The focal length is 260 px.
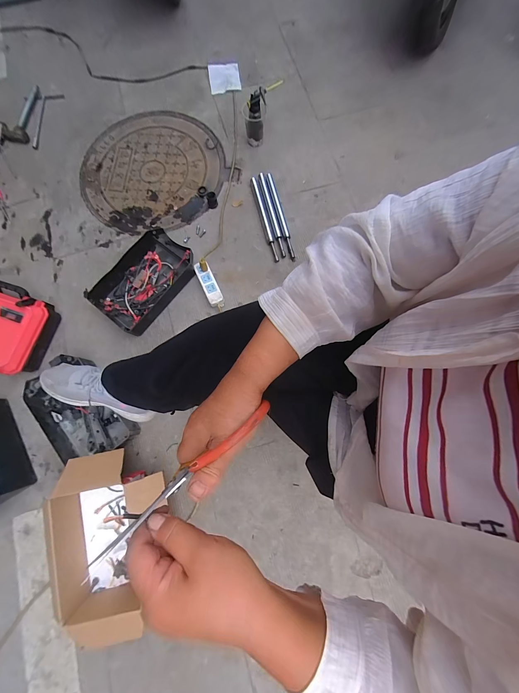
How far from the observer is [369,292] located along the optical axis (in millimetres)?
290

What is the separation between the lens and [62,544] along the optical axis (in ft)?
2.411

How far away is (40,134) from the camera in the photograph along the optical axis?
1163 mm

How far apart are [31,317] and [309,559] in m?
1.189

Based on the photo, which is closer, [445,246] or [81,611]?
[445,246]

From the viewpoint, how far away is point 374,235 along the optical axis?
0.848 ft

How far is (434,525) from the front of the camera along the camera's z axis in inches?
7.85

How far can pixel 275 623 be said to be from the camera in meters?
0.192

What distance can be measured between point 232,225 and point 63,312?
2.370ft

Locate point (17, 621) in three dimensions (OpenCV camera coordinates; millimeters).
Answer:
(-735, 834, 791)

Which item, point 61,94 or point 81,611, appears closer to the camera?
point 81,611

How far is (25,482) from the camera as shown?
83.9 centimetres

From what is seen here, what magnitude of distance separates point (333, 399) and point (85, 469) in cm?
75.3

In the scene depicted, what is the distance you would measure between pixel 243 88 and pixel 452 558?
166.6 centimetres

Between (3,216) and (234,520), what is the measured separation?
1475 mm

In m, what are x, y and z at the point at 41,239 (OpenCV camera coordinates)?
(-0.891, -0.436, 1.065)

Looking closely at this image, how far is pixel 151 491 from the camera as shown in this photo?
2.473 ft

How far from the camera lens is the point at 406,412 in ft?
0.817

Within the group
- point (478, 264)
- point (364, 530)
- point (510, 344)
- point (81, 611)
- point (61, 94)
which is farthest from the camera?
point (61, 94)

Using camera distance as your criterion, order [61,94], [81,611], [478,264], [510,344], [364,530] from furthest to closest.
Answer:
1. [61,94]
2. [81,611]
3. [364,530]
4. [478,264]
5. [510,344]

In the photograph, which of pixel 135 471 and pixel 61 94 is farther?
pixel 61 94

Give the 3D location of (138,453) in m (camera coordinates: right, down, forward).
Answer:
(-0.407, 0.360, 0.876)

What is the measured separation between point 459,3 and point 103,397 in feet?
7.042
